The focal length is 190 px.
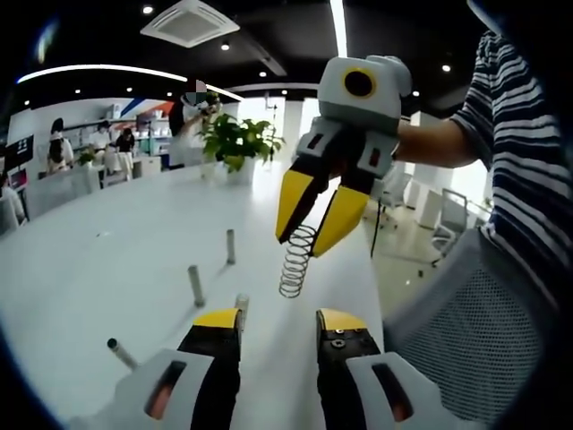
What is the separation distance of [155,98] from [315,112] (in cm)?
448.8

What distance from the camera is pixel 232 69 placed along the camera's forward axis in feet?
11.545

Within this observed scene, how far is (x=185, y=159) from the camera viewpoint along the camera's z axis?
1.339 m

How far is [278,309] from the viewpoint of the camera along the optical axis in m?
0.219

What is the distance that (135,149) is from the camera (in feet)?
9.267

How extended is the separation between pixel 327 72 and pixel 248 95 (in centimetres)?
604.1

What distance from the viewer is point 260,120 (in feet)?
2.524

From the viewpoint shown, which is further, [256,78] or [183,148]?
[256,78]

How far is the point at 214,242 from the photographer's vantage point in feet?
1.151

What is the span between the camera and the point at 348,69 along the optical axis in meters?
0.109

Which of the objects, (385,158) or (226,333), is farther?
(385,158)

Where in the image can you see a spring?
[295, 262]

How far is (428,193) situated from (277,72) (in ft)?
14.059

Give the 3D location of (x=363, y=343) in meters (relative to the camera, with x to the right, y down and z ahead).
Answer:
(0.036, 0.056, 0.069)

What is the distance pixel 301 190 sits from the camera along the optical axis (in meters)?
0.118

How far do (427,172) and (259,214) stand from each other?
4.693 m

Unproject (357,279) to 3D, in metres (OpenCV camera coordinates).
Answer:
(0.120, 0.094, 0.287)

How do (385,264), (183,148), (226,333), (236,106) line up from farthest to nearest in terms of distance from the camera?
(236,106) > (385,264) > (183,148) > (226,333)
